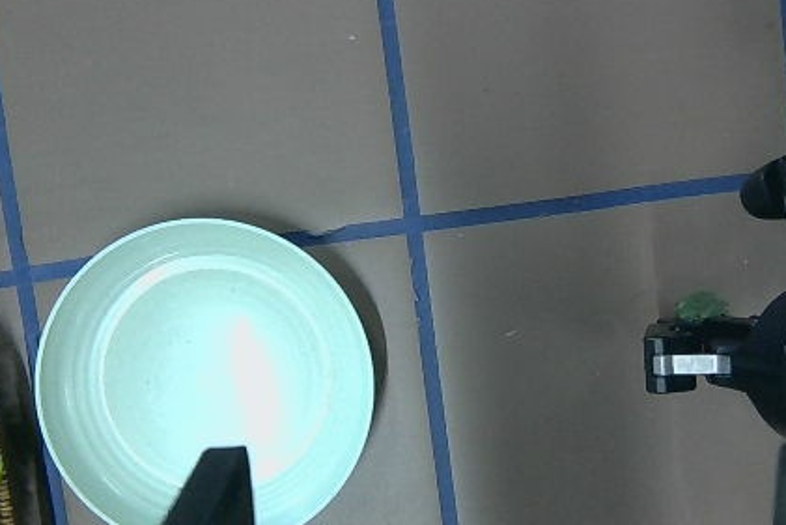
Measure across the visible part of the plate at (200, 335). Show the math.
Actual span ~ 19.3 cm
Edges: (36, 377), (372, 383)
Span in pixels = sqrt((372 - 36)**2 + (383 - 377)**2) = 336 px
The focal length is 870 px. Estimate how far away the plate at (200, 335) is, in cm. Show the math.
Distance from the camera = focal length * actual span / span in pixels = 870 * 19.3 / 336 = 50.0 cm
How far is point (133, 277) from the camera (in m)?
0.511
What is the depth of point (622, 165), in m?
0.523
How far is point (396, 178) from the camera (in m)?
0.521
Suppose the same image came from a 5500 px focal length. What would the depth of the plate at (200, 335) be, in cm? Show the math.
Distance from the camera = focal length * actual span / span in pixels = 5500 * 19.3 / 336 = 315.9 cm
